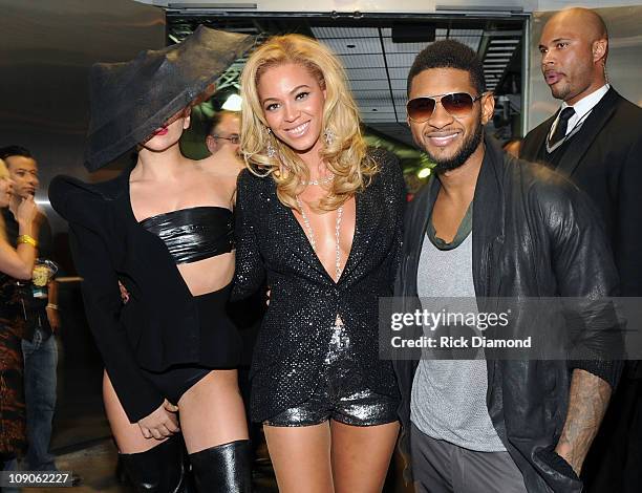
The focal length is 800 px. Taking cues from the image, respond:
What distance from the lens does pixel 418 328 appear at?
2400mm

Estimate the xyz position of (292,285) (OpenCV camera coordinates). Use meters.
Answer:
(-0.09, 0.13, 2.63)

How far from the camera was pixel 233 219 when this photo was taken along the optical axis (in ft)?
9.40

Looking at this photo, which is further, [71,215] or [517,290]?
[71,215]

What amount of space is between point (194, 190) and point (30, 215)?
7.79ft

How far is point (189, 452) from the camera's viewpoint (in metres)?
2.79

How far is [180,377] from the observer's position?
2801mm

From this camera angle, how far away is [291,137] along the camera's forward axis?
2705mm

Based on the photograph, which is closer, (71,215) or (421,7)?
(71,215)

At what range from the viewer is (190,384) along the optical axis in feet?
9.17

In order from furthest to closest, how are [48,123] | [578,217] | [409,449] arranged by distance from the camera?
1. [48,123]
2. [409,449]
3. [578,217]

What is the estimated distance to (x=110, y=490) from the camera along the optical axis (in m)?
5.03

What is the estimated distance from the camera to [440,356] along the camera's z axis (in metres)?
2.27

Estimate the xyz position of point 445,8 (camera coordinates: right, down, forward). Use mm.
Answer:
(900, -1719, 5816)

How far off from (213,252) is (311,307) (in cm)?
44

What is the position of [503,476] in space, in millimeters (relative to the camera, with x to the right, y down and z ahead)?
(480, 608, 2121)

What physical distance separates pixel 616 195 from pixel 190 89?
1.70 m

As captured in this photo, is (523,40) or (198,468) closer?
(198,468)

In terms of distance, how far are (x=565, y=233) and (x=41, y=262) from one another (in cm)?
332

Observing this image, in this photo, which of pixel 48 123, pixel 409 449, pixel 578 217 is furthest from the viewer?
pixel 48 123

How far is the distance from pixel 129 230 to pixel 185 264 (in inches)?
8.7

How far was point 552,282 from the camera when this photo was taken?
212 centimetres

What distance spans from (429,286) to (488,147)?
1.42 ft
